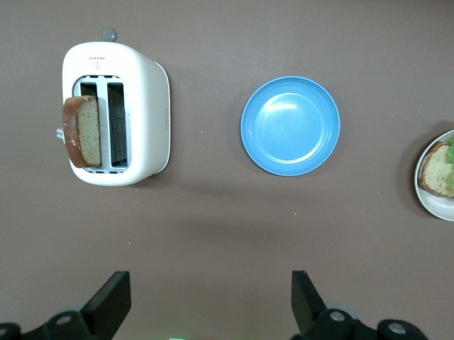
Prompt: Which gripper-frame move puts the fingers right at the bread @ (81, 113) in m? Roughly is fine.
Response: left 0.19 m, then up 0.13 m, then forward 0.22 m

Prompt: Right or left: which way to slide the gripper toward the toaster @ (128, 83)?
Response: left

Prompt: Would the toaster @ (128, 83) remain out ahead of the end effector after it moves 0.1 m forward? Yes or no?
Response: yes

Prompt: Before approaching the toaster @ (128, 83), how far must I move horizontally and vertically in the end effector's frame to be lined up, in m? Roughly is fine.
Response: left 0.14 m, then up 0.18 m

